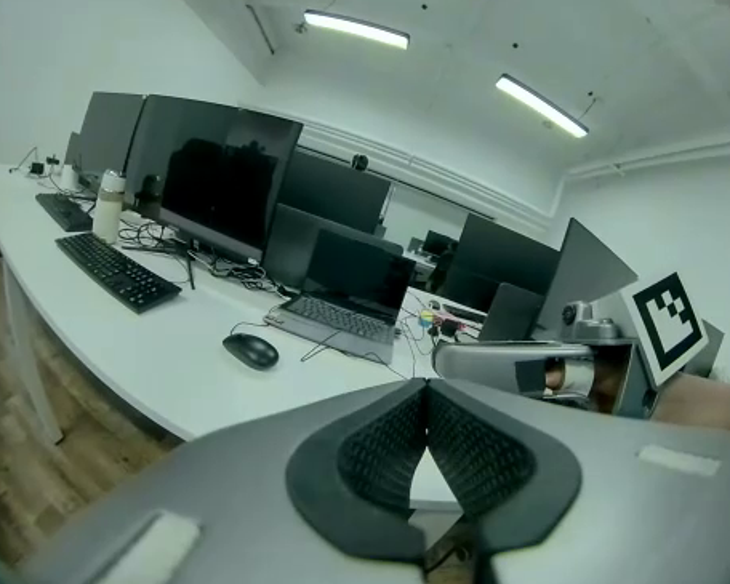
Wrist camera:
**Question:** How far is the spot at <344, 77> to the spot at <597, 152>?
Options: 7 feet | 13 feet
**Answer:** 13 feet

**Question:** At what distance from the camera does the spot at <564, 122> appear?
Options: 3 feet | 9 feet | 5 feet | 15 feet
**Answer:** 5 feet

**Question:** Camera distance of the spot at <601, 229>?
Options: 12 feet | 6 feet
**Answer:** 6 feet

**Question:** i need the depth for the spot at <538, 120>
Options: 3 feet | 7 feet | 5 feet
**Answer:** 7 feet

**Question:** which is nearer, the spot at <405, 128> or the spot at <487, 458>
Options: the spot at <487, 458> | the spot at <405, 128>
**Answer:** the spot at <487, 458>

**Question:** What's the depth to the spot at <344, 77>?
Options: 4 feet | 9 feet
**Answer:** 9 feet

**Question:** How far away does the spot at <597, 152> sit from the point where this was shot?
Options: 4 feet | 7 feet | 2 feet | 1 foot
**Answer:** 7 feet

